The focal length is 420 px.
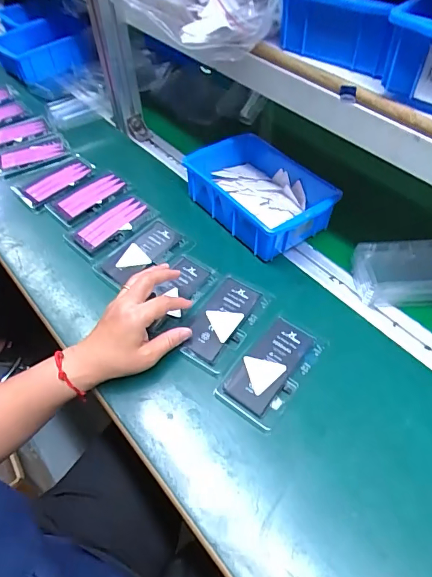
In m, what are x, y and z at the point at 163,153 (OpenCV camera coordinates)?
(-0.094, -0.240, 0.748)

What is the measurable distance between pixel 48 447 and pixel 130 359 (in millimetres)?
608

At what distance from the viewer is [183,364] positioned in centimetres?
47.9

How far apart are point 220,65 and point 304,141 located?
26.3cm

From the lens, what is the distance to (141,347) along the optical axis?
44.8 cm

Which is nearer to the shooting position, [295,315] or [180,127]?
[295,315]

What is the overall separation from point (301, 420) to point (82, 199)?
45.9 cm

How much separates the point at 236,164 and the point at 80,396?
16.70 inches

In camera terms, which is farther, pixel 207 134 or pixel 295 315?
pixel 207 134

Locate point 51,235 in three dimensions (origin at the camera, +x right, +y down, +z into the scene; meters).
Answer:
(-0.249, -0.081, 0.633)

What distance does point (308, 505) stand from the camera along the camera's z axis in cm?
38.7

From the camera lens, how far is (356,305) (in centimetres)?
53.1

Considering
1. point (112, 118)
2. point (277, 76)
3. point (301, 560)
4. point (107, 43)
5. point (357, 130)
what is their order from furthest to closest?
point (112, 118) > point (107, 43) > point (277, 76) > point (357, 130) > point (301, 560)

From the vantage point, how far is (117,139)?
794mm

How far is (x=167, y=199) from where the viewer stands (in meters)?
0.695

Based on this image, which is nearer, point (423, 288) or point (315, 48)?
point (315, 48)

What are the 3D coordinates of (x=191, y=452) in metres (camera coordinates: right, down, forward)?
(-0.025, 0.165, 0.422)

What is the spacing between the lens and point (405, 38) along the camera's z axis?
33.4 centimetres

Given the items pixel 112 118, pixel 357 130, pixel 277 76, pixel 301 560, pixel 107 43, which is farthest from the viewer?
pixel 112 118

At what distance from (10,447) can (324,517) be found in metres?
0.326

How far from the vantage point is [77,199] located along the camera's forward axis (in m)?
0.654

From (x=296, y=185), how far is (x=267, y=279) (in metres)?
0.158

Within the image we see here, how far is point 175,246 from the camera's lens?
23.08 inches
